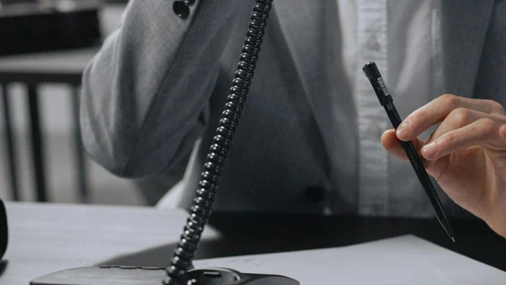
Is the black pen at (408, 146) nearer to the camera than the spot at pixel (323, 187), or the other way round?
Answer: The black pen at (408, 146) is closer.
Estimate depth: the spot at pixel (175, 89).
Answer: That's 1144 millimetres.
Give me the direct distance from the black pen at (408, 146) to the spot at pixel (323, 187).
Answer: Around 317 millimetres.
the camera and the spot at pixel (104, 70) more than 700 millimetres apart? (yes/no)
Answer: yes
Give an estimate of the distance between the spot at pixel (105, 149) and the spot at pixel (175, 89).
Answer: About 90 millimetres apart.
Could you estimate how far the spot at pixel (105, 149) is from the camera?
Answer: It's 1173 millimetres away.
